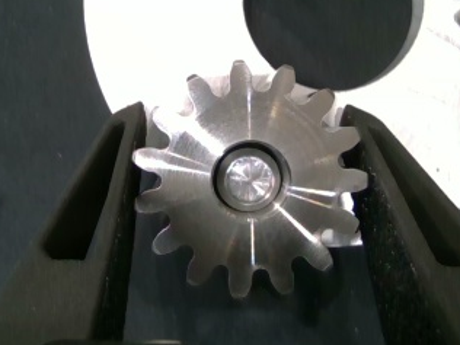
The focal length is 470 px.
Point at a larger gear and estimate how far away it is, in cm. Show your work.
Position in the image: (255, 181)
Edge pixels: (247, 65), (253, 271)
Span in the image = √((253 - 247)² + (271 - 65)²) = 206 px
Real span ≈ 4.2 cm
Depth = focal length × real span / span in the image = 470 × 4.2 / 206 = 9.6 cm
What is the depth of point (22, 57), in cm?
13.7
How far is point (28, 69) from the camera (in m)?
0.138
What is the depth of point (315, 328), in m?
0.143
